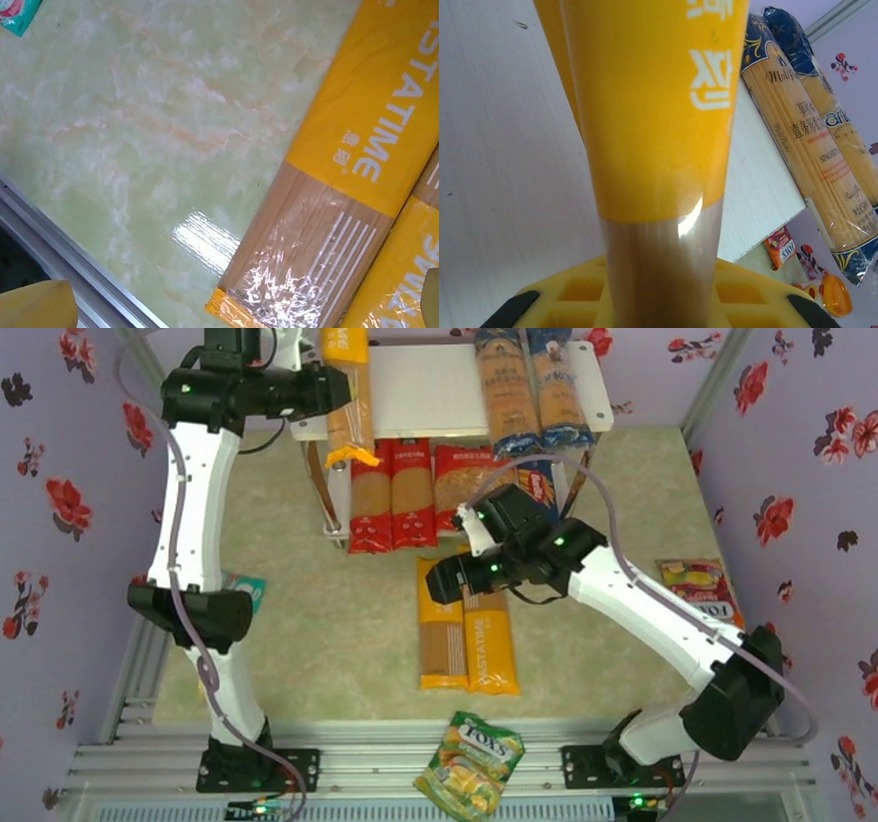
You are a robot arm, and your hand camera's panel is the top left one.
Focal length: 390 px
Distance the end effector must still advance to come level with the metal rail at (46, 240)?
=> 24.8 cm.
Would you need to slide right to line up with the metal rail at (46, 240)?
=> No.
